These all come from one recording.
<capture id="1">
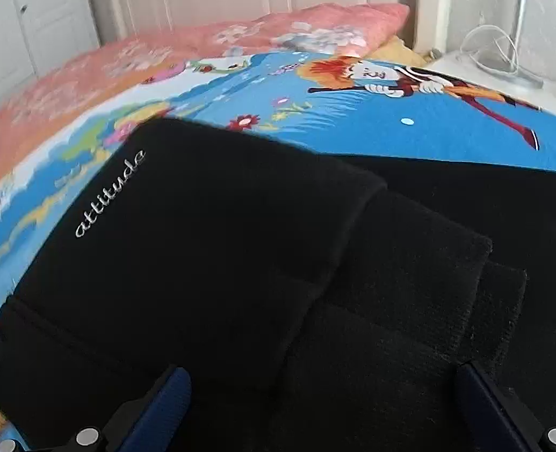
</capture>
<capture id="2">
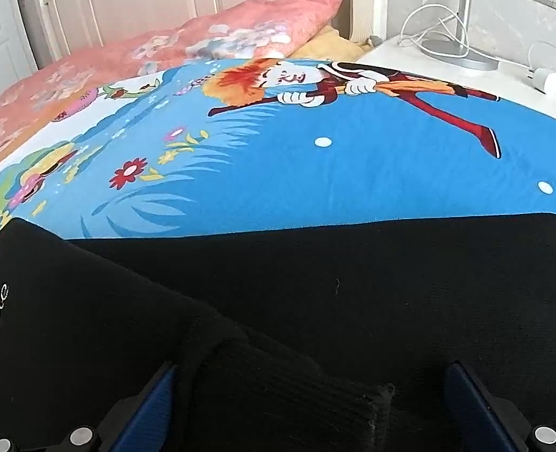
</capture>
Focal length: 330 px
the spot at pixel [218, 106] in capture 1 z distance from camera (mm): 384
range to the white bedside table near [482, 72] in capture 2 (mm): 444
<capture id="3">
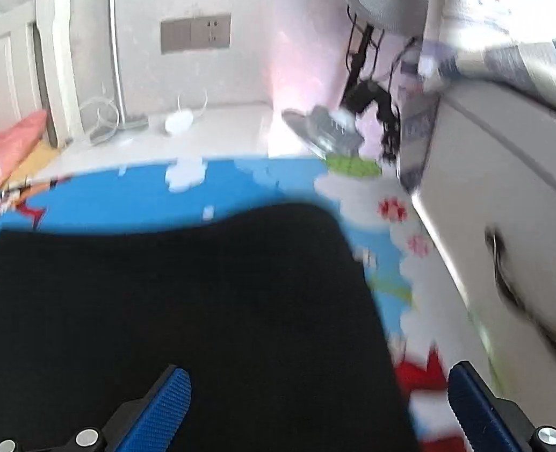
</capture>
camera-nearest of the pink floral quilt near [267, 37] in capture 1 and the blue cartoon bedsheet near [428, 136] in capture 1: blue cartoon bedsheet
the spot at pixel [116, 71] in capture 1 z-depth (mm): 805
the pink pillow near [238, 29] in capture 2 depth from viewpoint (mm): 505
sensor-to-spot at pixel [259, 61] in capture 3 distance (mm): 753
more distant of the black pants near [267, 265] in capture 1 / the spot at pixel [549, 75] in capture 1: spot at pixel [549, 75] in capture 1
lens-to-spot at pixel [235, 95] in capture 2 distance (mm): 331
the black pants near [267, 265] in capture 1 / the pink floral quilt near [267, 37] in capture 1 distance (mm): 620
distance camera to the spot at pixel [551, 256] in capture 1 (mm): 133
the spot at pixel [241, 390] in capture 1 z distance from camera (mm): 105
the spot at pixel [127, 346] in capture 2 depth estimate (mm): 102
